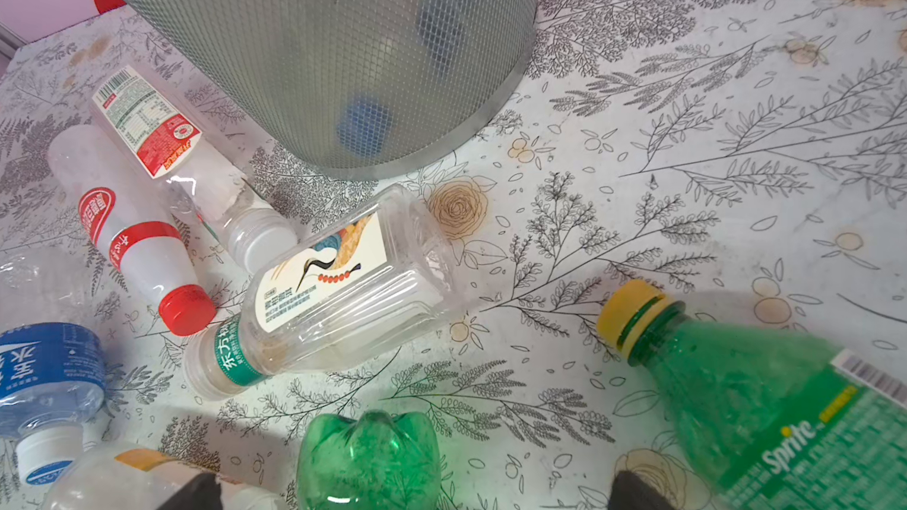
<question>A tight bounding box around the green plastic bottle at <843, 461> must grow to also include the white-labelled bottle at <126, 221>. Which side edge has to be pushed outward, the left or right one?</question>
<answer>Left.</answer>
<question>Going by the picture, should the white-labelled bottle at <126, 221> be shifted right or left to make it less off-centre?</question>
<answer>Right.</answer>
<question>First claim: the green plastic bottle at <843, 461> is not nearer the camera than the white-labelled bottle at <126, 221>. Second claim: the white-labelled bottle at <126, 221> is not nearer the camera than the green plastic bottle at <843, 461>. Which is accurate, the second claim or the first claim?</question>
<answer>The second claim.</answer>
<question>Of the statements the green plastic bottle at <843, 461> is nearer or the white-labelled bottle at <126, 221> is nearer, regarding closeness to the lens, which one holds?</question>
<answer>The green plastic bottle is nearer.</answer>
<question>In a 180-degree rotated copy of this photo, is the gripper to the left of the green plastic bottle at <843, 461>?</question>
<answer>No.</answer>
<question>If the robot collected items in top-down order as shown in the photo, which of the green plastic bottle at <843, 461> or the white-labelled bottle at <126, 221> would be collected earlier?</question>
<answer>The white-labelled bottle.</answer>
